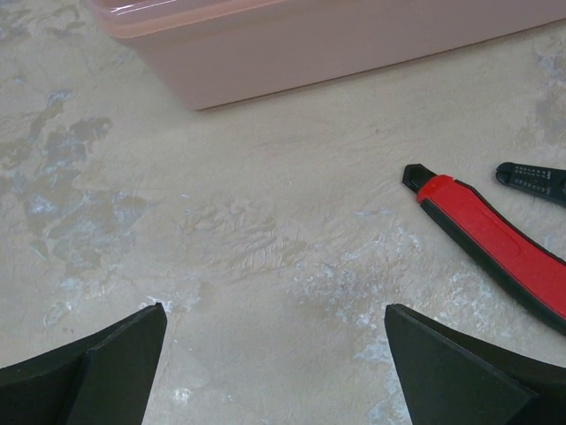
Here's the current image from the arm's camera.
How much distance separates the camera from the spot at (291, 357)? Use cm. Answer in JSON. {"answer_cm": 25.4}
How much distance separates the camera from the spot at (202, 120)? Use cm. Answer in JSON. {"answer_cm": 31.5}
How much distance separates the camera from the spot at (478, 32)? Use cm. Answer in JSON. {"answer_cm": 28.6}
